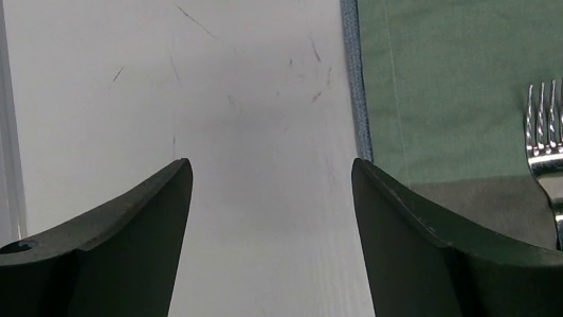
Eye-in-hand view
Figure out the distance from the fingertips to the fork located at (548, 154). about 199 millimetres
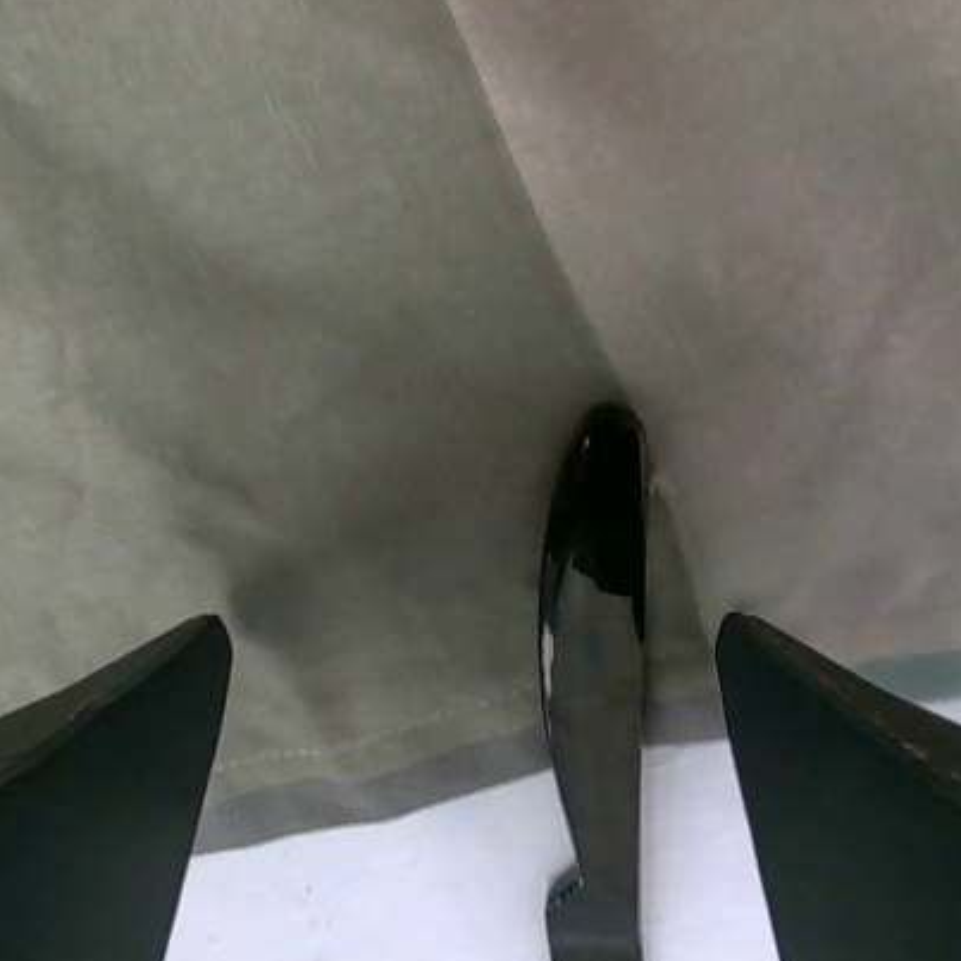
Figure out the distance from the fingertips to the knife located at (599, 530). about 28 millimetres
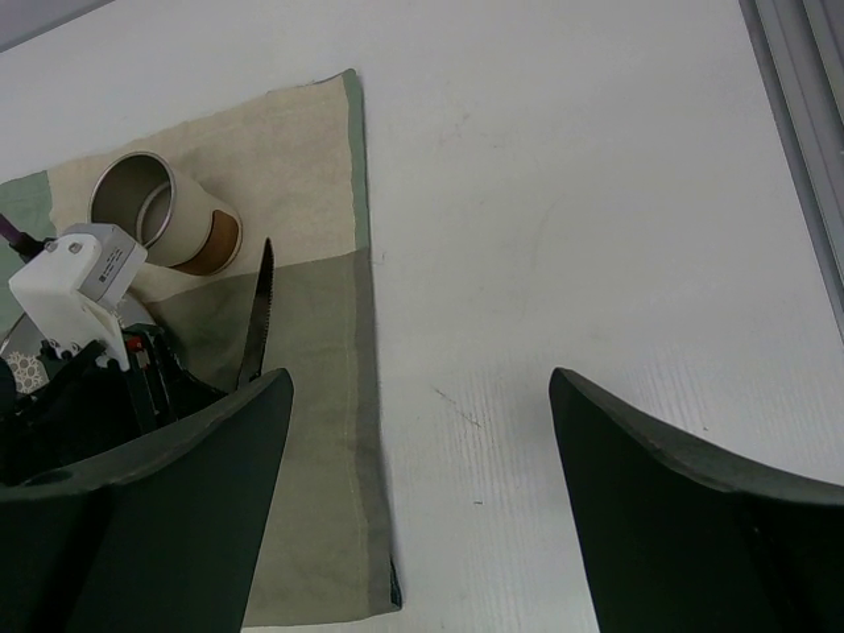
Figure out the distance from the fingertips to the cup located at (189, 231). about 283 millimetres
